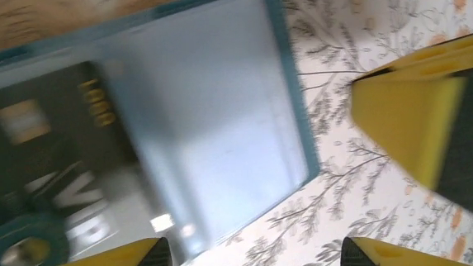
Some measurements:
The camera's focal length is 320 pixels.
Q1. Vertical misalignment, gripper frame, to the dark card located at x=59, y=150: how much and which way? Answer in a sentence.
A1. For the arm to point straight at the dark card located at x=59, y=150, its up/down shift in the gripper's own frame is 0.9 inches up.

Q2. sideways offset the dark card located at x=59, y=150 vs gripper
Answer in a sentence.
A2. Lining my fingers up with the dark card located at x=59, y=150 takes a sideways move of 2.4 inches left.

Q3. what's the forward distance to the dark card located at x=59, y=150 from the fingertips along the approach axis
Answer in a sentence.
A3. In the pointing direction, the distance still to close between the jaws and the dark card located at x=59, y=150 is 0.7 inches.

